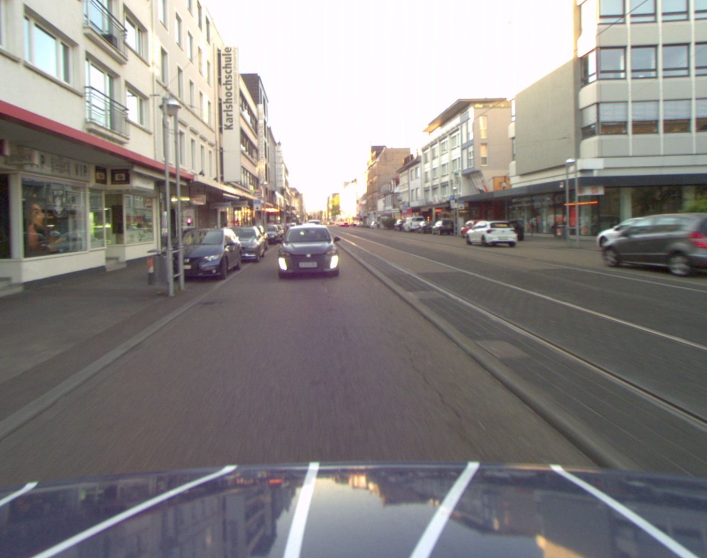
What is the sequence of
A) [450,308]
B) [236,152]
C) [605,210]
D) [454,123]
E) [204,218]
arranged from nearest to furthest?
[450,308] → [204,218] → [236,152] → [605,210] → [454,123]

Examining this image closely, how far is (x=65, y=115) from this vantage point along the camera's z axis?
463 inches

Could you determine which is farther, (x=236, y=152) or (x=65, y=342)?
(x=236, y=152)

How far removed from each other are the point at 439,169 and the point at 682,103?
36.4 m

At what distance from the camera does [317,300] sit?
9.92 meters

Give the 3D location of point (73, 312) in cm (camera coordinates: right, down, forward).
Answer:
(-542, 63, 873)

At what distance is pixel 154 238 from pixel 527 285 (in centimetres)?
1460

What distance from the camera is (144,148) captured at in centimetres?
1761

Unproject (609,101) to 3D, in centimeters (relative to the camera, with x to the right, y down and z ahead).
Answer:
(1457, -1035, 2751)

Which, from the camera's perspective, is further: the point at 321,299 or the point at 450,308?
the point at 321,299

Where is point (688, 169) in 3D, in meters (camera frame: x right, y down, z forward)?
(19.09, -6.46, 28.34)

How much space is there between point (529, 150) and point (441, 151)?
84.5 ft

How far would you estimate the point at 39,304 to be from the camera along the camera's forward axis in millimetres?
9491

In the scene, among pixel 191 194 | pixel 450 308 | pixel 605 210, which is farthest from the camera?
pixel 605 210

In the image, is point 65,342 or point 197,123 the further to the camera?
point 197,123

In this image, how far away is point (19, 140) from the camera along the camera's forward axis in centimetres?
852

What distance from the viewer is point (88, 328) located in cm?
747

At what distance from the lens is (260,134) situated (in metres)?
57.3

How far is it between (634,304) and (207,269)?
9.41 m

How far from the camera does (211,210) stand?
28.9 metres

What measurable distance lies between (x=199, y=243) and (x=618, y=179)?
75.7 ft

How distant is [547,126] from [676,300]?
89.5 feet

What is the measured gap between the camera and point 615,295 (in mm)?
9810
